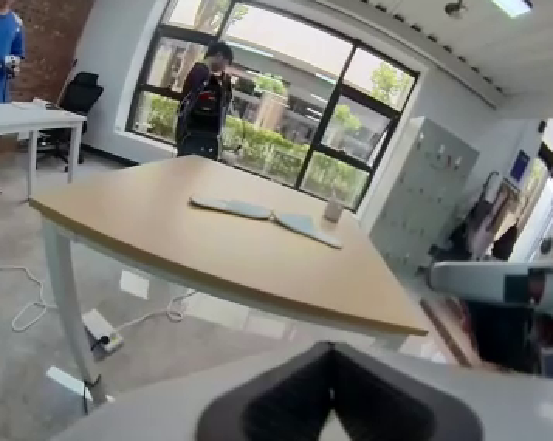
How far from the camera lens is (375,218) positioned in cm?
249.7

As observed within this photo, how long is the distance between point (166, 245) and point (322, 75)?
3.031m

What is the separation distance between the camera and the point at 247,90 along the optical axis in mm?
2866

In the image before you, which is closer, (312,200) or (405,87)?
(312,200)

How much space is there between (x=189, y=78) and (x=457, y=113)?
10.110 feet

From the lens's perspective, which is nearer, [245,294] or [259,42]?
[245,294]

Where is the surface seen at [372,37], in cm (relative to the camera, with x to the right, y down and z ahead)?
(103.5, -217.9, 217.9)

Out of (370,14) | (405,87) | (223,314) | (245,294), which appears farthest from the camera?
(405,87)

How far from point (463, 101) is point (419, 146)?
116.2 cm

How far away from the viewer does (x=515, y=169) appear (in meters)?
2.346

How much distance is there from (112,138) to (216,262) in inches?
133.23

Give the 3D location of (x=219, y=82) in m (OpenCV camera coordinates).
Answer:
(-0.481, -1.086, 1.717)

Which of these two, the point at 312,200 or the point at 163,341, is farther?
the point at 312,200

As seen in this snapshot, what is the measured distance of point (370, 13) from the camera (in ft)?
6.422

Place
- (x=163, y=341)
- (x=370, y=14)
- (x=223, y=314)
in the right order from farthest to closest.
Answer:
(x=370, y=14), (x=223, y=314), (x=163, y=341)

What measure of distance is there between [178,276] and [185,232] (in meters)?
0.122

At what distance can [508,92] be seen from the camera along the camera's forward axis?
1882 mm

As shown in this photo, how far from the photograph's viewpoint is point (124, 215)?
19.97 inches

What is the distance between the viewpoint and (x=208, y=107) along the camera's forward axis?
1783 mm

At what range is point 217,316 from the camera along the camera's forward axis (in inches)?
49.69

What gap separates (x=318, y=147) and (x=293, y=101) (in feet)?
2.268

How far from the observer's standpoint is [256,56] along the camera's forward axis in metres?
2.696

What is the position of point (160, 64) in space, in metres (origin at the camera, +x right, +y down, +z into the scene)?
(-1.653, -2.114, 2.786)
